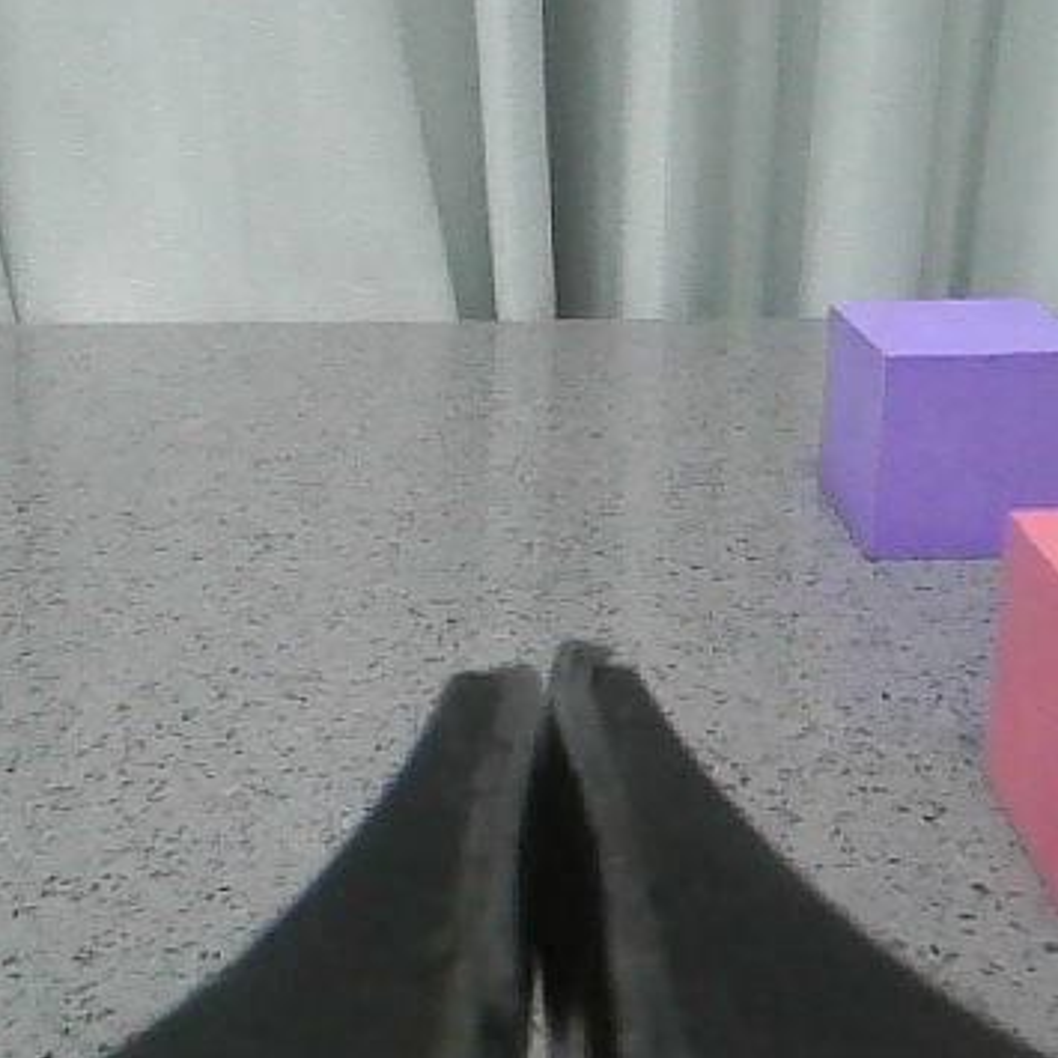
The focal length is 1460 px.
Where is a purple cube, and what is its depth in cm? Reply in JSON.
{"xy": [964, 400], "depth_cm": 39.3}
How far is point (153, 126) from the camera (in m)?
0.63
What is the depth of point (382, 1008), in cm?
6.5
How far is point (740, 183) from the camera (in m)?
0.68
